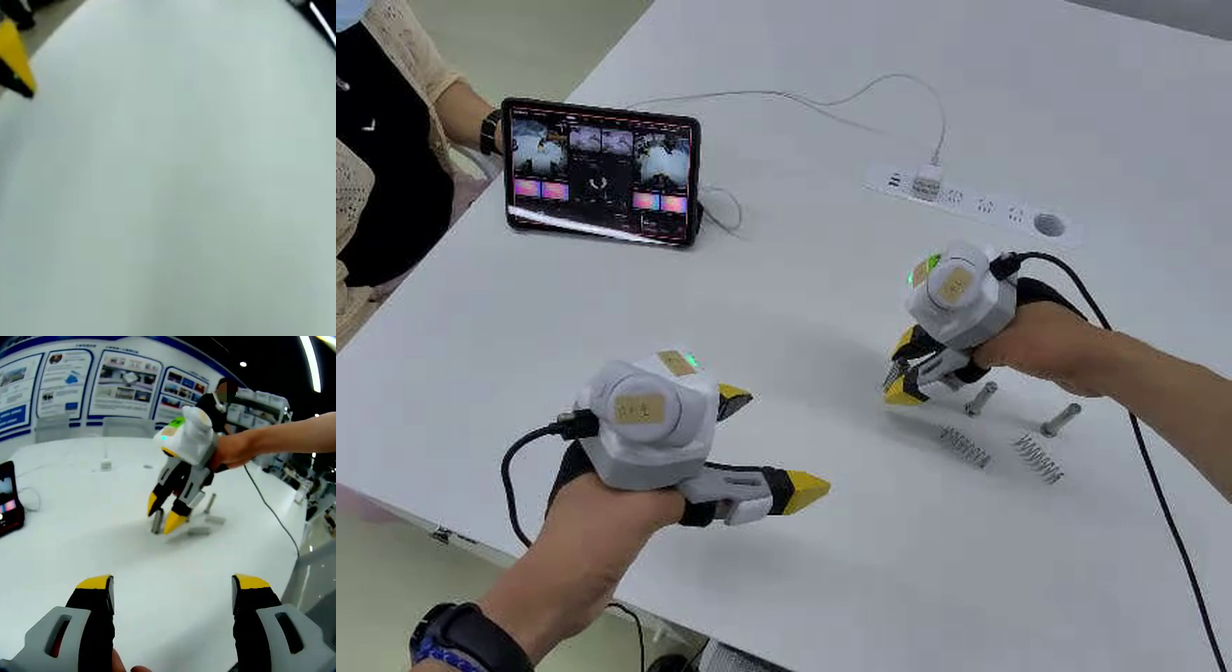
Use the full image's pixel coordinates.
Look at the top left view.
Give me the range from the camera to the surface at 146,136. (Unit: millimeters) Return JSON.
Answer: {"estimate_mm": 233}
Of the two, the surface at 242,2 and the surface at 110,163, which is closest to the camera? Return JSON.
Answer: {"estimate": "surface at 110,163"}
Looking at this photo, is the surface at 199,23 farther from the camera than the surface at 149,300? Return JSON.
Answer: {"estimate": true}
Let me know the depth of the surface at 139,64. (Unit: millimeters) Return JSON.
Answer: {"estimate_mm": 303}
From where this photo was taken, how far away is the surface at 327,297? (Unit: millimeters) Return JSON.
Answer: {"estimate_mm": 136}
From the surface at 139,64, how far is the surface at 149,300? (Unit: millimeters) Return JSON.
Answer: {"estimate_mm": 226}
